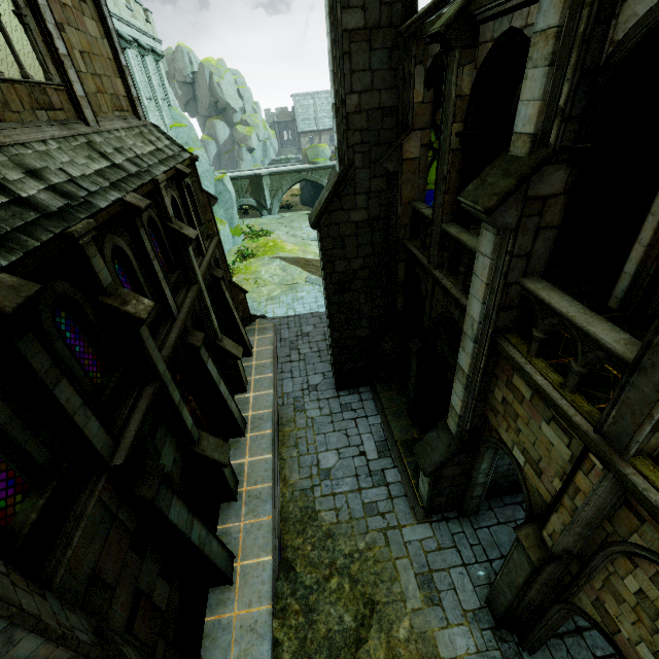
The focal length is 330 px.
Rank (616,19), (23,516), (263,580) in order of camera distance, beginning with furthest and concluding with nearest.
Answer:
(263,580)
(23,516)
(616,19)

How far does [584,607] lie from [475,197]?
6925 mm

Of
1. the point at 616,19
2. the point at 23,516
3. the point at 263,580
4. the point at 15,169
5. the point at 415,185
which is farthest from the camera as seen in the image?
the point at 415,185

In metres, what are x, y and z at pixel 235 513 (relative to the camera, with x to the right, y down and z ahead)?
(-3.01, 5.88, 10.54)

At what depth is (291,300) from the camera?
73.1 ft

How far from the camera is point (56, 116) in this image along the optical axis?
311 inches

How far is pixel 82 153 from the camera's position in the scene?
7816 mm

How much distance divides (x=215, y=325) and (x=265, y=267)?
13480mm

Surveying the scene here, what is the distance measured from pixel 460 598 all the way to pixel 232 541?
6480 mm

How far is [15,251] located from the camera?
463 cm

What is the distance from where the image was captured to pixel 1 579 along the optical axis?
351 centimetres

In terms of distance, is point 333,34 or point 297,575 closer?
point 333,34

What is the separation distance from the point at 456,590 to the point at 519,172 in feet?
32.6

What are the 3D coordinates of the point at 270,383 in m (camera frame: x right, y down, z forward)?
(-2.76, 2.52, 15.34)

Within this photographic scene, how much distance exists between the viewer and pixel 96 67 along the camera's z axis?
33.1ft

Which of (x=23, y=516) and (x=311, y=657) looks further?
(x=311, y=657)

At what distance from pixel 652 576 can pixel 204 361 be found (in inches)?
419

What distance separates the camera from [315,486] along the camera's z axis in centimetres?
1135

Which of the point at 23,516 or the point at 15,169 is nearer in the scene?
the point at 23,516

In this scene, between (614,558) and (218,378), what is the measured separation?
1076cm

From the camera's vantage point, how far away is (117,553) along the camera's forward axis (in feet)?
18.9

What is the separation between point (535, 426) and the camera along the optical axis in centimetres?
590

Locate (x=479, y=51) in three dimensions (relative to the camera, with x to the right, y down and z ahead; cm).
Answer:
(292, -541, 642)
